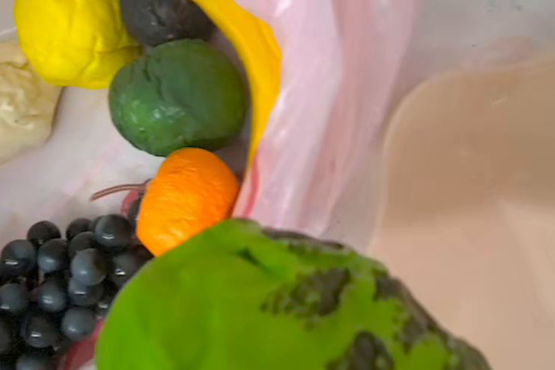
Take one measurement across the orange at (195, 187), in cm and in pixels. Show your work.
True size: about 4.6 cm
Edges: (138, 219), (229, 169)
Apparent size = sqrt((229 - 138)^2 + (219 - 169)^2) = 104 px
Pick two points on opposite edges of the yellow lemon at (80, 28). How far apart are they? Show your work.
True size: about 5.6 cm
Edges: (20, 47), (120, 17)
Apparent size = sqrt((120 - 20)^2 + (47 - 17)^2) = 104 px
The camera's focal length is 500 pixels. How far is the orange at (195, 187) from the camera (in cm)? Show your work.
Distance from the camera = focal length * true size / apparent size = 500 * 4.6 / 104 = 22.1 cm
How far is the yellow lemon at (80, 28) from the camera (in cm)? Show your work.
Distance from the camera = focal length * true size / apparent size = 500 * 5.6 / 104 = 26.9 cm
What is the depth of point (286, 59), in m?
0.20
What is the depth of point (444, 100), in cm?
18.0
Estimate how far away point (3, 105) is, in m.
0.29
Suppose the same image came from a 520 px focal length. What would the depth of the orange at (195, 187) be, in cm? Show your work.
Distance from the camera = focal length * true size / apparent size = 520 * 4.6 / 104 = 23.0 cm
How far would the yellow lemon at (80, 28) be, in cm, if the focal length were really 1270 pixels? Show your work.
Distance from the camera = focal length * true size / apparent size = 1270 * 5.6 / 104 = 68.4 cm
